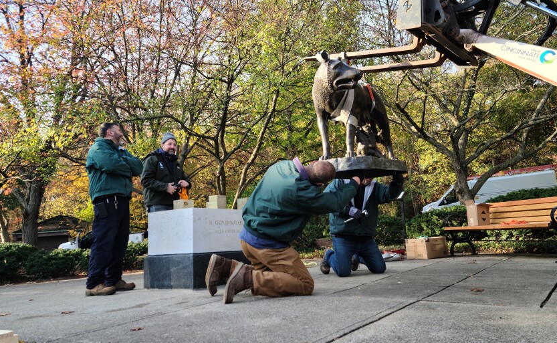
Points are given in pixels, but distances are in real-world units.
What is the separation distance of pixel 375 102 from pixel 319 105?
2.42 ft

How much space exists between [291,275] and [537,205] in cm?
685

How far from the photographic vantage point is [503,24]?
37.6ft

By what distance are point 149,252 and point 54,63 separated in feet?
27.2

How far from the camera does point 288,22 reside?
458 inches

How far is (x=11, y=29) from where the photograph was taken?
40.9ft

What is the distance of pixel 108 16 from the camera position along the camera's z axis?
11.4 meters

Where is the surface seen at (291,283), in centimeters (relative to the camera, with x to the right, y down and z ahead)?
(13, 112, 415)

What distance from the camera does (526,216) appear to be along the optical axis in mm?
8823

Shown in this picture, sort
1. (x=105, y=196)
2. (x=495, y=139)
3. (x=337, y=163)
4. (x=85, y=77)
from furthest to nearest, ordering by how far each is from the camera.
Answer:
(x=495, y=139) → (x=85, y=77) → (x=105, y=196) → (x=337, y=163)

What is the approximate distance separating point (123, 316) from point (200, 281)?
1.79 metres

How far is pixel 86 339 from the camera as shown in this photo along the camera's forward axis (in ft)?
9.03

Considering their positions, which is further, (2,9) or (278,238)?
(2,9)

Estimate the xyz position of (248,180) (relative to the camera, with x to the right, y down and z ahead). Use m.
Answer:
(-0.96, 0.30, 13.18)

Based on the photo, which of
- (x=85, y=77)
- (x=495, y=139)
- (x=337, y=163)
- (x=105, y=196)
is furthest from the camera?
(x=495, y=139)

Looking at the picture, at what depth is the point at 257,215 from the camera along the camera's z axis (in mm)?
4275

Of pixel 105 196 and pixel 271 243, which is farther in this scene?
pixel 105 196

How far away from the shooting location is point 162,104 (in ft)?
36.3

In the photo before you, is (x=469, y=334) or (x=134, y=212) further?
(x=134, y=212)

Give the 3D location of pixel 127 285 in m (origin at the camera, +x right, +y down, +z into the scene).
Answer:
(-2.07, 1.55, 5.63)

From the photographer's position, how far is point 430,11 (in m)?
2.99

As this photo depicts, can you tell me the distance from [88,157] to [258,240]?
8.41 ft

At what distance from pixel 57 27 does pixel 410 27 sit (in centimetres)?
1130
